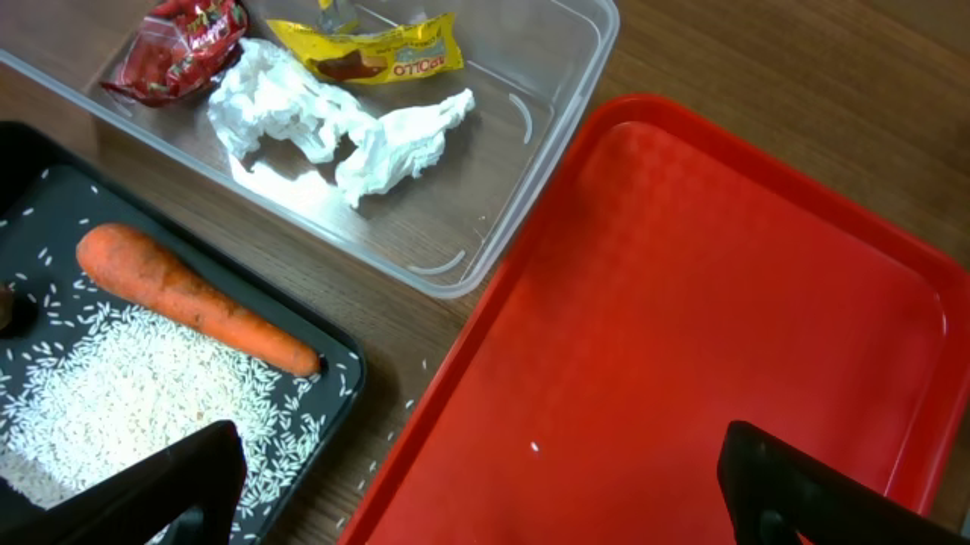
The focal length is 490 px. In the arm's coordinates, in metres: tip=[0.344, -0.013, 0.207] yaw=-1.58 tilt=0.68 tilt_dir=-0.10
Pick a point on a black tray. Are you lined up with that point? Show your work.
Black tray: pixel (55, 186)
Going straight down, the gripper lands at: (457, 404)
Offset right in the picture ≈ -0.263 m
Offset up in the picture ≈ 0.135 m
Picture right, in the arm's axes = (cos(yaw), sin(yaw)) = (cos(-1.58), sin(-1.58)) = (-0.009, -1.000)
Picture up, in the arm's axes = (-sin(yaw), cos(yaw)) = (1.000, -0.009)
Move = offset right × picture right + offset up × picture up = -0.263 × (-0.009, -1.000) + 0.135 × (1.000, -0.009) = (0.137, 0.262) m
Goal = tip + move = (0.344, -0.013) + (0.137, 0.262) = (0.481, 0.249) m
Length of the move = √(0.137² + 0.262²) = 0.296 m
Lined up (within 0.02 m)? 0.296 ≥ 0.02, so no
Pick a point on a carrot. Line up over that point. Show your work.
Carrot: pixel (126, 262)
Going straight down, the gripper lands at: (457, 404)
Offset right in the picture ≈ -0.190 m
Offset up in the picture ≈ 0.077 m
Picture right, in the arm's axes = (cos(yaw), sin(yaw)) = (cos(-1.58), sin(-1.58)) = (-0.009, -1.000)
Picture up, in the arm's axes = (-sin(yaw), cos(yaw)) = (1.000, -0.009)
Move = offset right × picture right + offset up × picture up = -0.190 × (-0.009, -1.000) + 0.077 × (1.000, -0.009) = (0.079, 0.189) m
Goal = tip + move = (0.344, -0.013) + (0.079, 0.189) = (0.423, 0.176) m
Length of the move = √(0.079² + 0.189²) = 0.205 m
Lined up already (within 0.02 m)? 0.205 ≥ 0.02, so no
